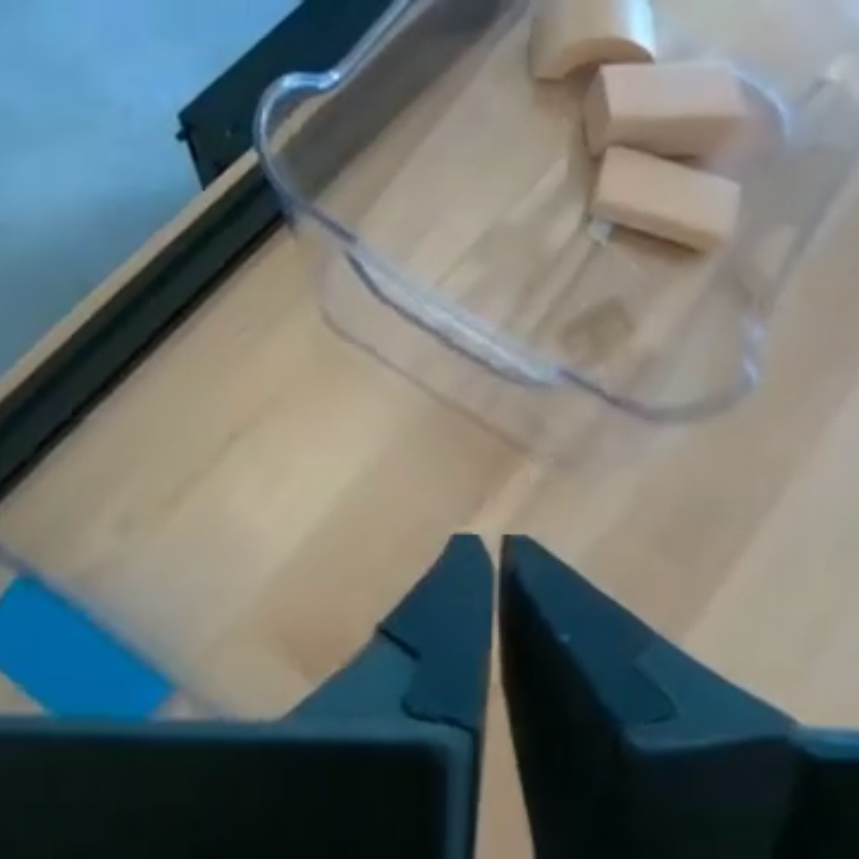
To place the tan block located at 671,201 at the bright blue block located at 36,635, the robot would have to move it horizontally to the left in the image.
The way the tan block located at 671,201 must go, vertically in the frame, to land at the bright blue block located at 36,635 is down.
